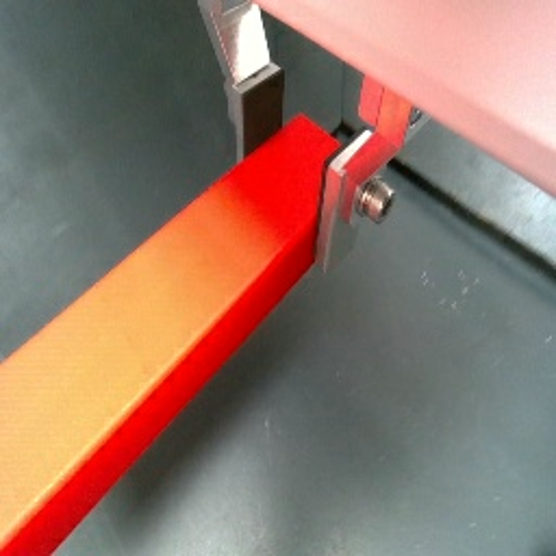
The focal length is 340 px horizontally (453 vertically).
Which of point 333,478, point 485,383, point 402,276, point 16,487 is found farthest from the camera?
point 402,276

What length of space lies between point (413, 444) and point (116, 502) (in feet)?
0.48

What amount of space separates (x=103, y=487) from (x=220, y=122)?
0.574 feet

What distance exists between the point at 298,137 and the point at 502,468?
0.503ft

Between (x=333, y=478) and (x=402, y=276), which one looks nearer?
(x=333, y=478)

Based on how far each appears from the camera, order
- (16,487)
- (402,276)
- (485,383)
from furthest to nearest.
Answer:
(402,276)
(485,383)
(16,487)

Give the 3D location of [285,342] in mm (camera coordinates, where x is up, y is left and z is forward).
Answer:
(-27, -8, 197)

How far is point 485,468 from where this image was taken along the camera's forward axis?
0.538 ft

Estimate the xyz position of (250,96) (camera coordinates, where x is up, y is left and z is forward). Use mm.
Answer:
(52, 8, 128)

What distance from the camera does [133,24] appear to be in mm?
193

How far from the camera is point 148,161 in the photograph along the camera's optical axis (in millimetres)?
200

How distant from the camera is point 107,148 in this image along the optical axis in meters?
0.19

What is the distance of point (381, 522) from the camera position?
6.07 inches

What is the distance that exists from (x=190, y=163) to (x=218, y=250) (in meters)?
0.11

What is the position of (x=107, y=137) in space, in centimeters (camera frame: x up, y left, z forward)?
(6.0, 9.1, 18.8)

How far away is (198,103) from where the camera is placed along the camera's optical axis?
0.21 m

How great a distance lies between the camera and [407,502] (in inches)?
6.21

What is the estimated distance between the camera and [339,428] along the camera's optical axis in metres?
0.17

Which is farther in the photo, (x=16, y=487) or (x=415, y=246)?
(x=415, y=246)

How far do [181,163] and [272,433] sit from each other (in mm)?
131

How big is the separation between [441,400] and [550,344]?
0.242 feet

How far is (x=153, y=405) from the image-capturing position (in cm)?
10.0

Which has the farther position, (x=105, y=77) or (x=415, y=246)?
(x=415, y=246)
